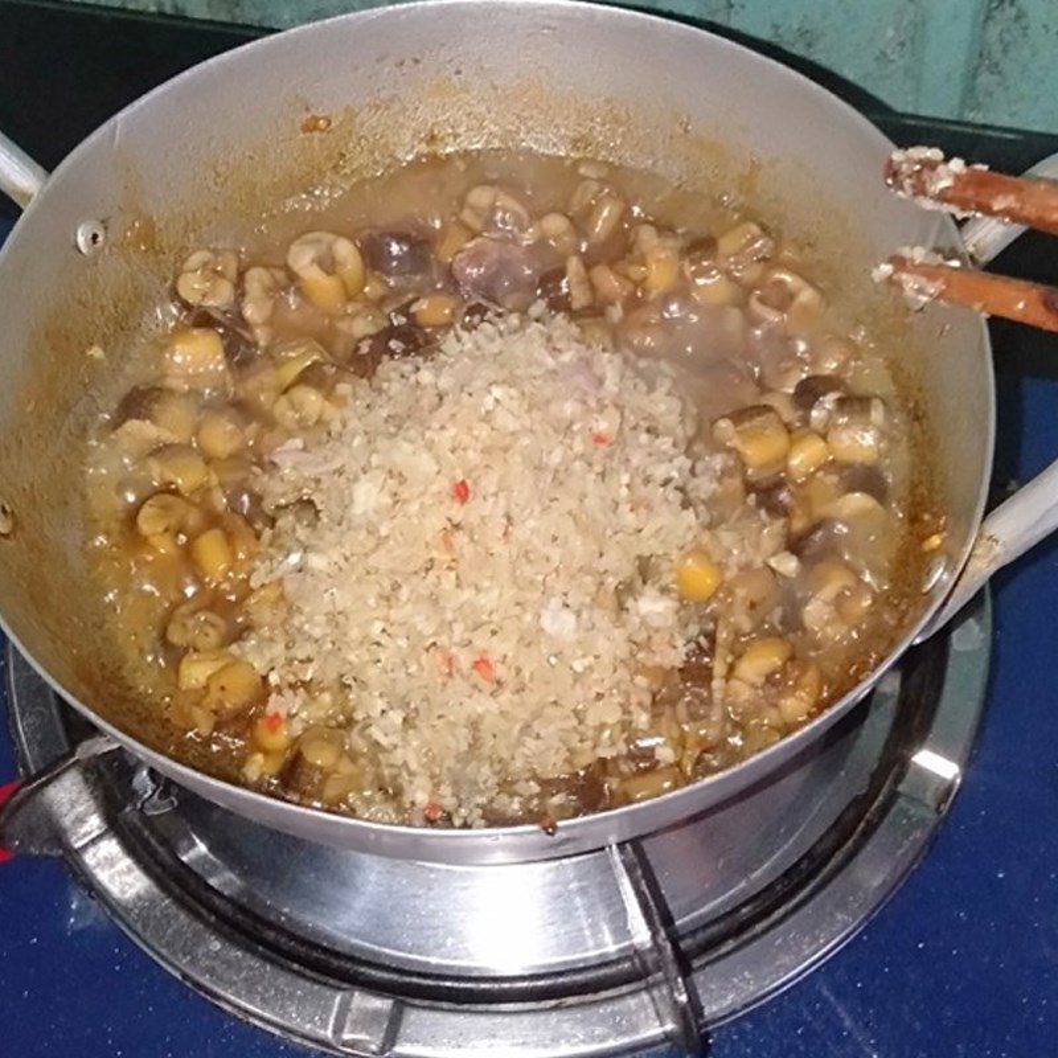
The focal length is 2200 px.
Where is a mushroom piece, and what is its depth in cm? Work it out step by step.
Location: (496, 273)
Endpoints: (455, 257), (536, 288)
Span in pixels = sqrt((536 - 455)^2 + (288 - 257)^2) = 87 px
Physical span: about 2.7 cm
Depth = focal length * physical span / span in pixels = 2200 * 2.7 / 87 = 68.3 cm
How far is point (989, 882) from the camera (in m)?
0.620
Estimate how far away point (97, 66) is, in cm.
71.9
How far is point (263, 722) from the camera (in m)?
0.603
